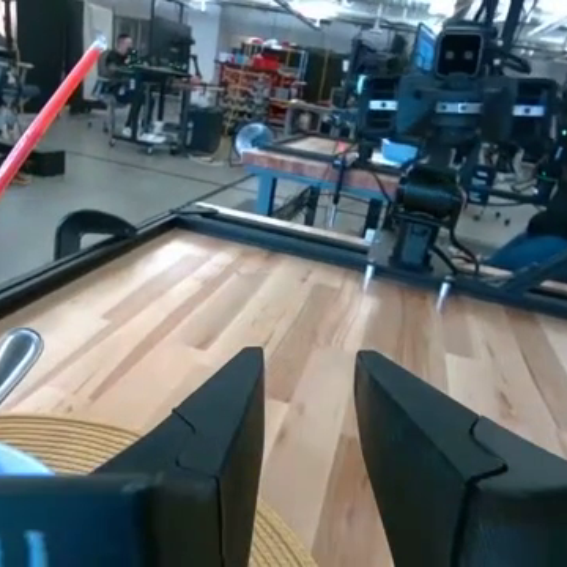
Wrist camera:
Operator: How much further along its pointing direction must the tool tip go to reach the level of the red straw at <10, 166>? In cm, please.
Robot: 16.8cm more.
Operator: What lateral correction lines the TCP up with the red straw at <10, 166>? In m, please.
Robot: 0.145m to the left, approximately.
